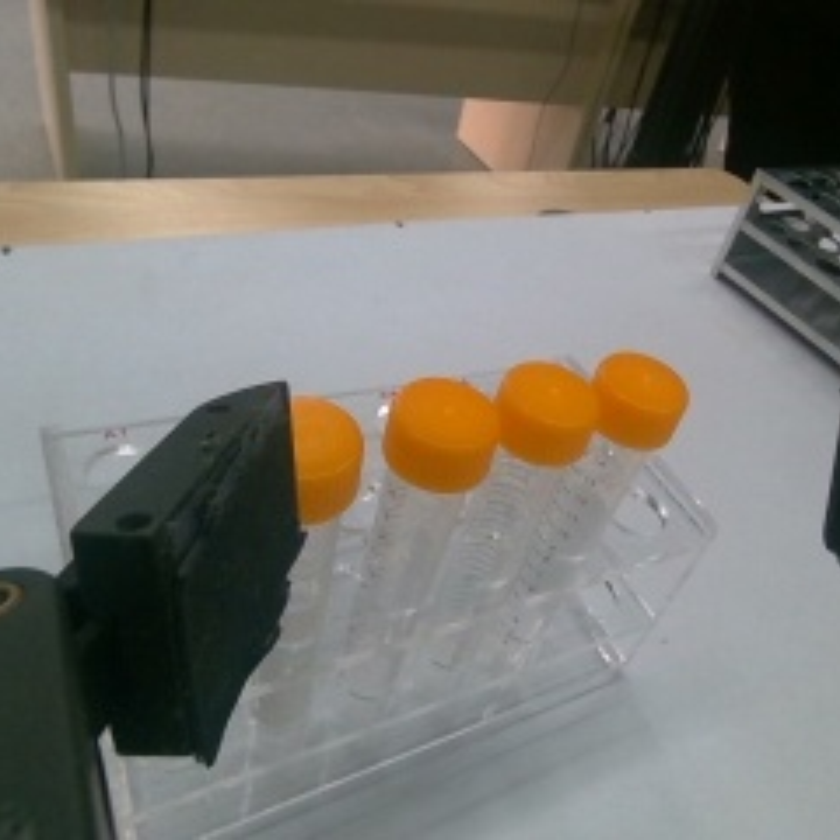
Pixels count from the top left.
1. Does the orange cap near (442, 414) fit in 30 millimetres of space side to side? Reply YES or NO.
YES
